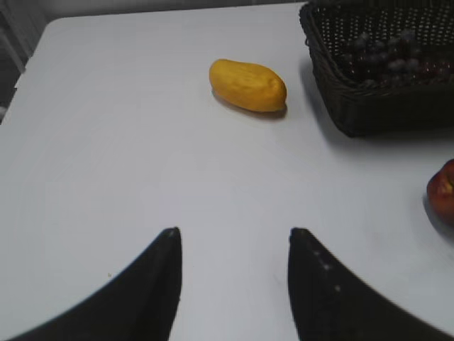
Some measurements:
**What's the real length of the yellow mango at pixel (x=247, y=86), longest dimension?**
0.109 meters.

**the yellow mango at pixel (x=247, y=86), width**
0.066 meters.

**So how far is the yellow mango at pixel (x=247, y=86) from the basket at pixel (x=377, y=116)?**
0.164 meters.

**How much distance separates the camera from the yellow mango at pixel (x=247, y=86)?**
0.461 meters.

